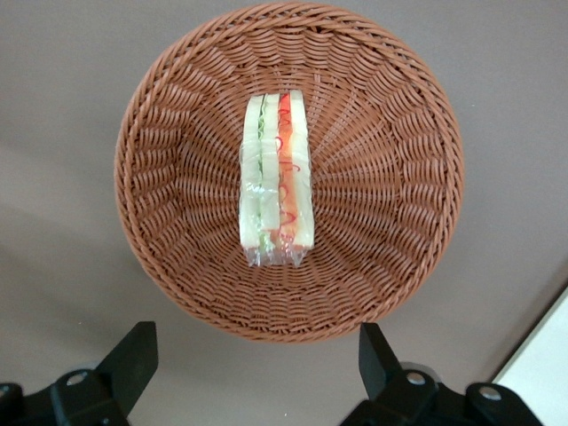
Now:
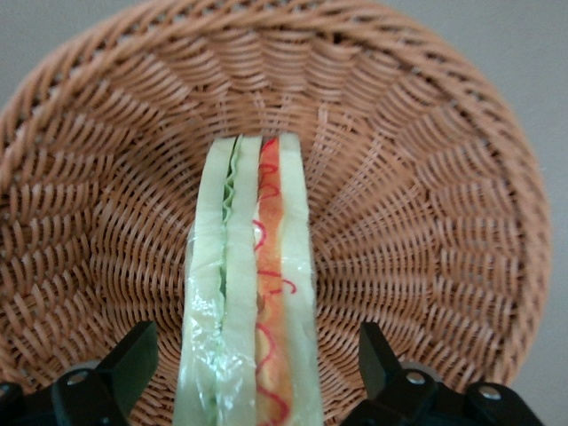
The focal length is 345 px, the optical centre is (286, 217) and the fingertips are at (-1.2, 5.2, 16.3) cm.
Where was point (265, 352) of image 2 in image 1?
[283, 196]
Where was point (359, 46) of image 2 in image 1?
[332, 33]
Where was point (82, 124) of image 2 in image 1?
[175, 91]
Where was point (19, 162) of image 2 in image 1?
[146, 113]
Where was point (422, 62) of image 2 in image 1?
[368, 39]
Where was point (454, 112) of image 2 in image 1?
[392, 67]
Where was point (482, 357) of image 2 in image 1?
[428, 230]
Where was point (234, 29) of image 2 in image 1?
[260, 29]
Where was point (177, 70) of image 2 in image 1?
[228, 55]
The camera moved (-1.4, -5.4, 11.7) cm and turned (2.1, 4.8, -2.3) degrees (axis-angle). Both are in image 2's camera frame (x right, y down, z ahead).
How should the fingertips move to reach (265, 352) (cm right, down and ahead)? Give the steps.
Same point in image 1: (283, 196)
Lens distortion: small
Without the rotation = (283, 196) rotated by (-2.1, -4.8, 2.3) degrees = (255, 208)
Shift in y = 208 - 352 = -144 px
Pixels from centre = 208 - 217 = -9 px
Depth = (focal length * move down - pixels from centre * move ahead) / shift = (345 * (-5.4) - (-9) * 11.7) / (-144) = (-1863 - (-105.3)) / (-144) = -1757.7 / (-144) = 12.2 cm
Right of the camera = (x - centre x) * depth / focal length = (265 - 286) * 12.2 / 345 = -0.7 cm
Down from the camera = (y - centre y) * depth / focal length = (352 - 217) * 12.2 / 345 = 4.8 cm
From the fingertips = (right, down, depth) - fingertips = (-0.7, 4.8, 12.2) - (-1.2, 5.2, 16.3) = (0.5, -0.4, -4.1) cm
Between the fingers? maybe
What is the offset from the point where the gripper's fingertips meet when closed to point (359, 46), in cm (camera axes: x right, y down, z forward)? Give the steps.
Same point in image 1: (332, 33)
Lens distortion: small
Without the rotation = (332, 33) rotated by (-2.1, -4.8, 2.3) degrees = (309, 52)
Shift in x = 309 - 359 = -50 px
Pixels from centre = 309 - 286 = 23 px
Depth = (focal length * move right - pixels from centre * move ahead) / shift = (345 * (-1.4) - 23 * 11.7) / (-50) = (-483 - 269.1) / (-50) = -752.1 / (-50) = 15.0 cm
Right of the camera = (x - centre x) * depth / focal length = (359 - 286) * 15.0 / 345 = 3.2 cm
Down from the camera = (y - centre y) * depth / focal length = (46 - 217) * 15.0 / 345 = -7.4 cm
From the fingertips = (right, down, depth) - fingertips = (3.2, -7.4, 15.0) - (-1.2, 5.2, 16.3) = (4.4, -12.6, -1.3) cm
Between the fingers? no
